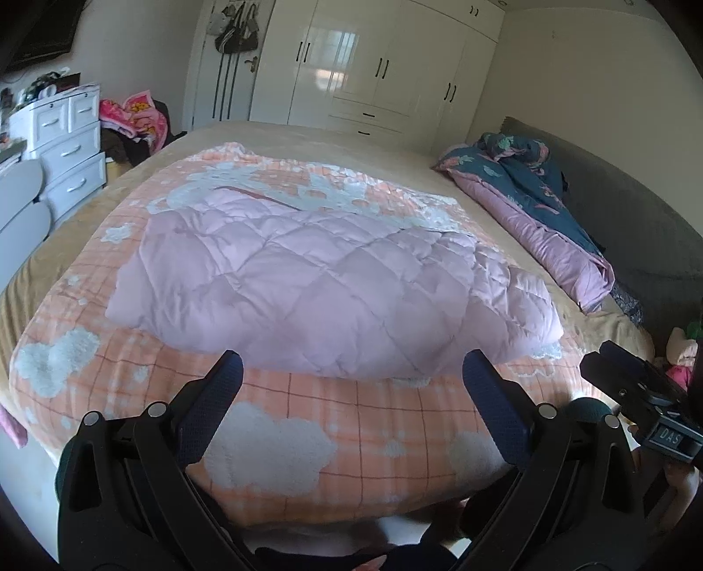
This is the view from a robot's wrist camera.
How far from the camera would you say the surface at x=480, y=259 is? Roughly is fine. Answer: It's about 40 centimetres away.
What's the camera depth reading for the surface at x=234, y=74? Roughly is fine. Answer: About 221 centimetres.
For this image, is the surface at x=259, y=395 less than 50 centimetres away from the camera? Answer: yes
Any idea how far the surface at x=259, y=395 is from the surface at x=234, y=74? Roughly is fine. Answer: They're about 338 centimetres apart.
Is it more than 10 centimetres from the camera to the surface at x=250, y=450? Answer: yes
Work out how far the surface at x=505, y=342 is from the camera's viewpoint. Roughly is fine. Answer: About 28 centimetres.
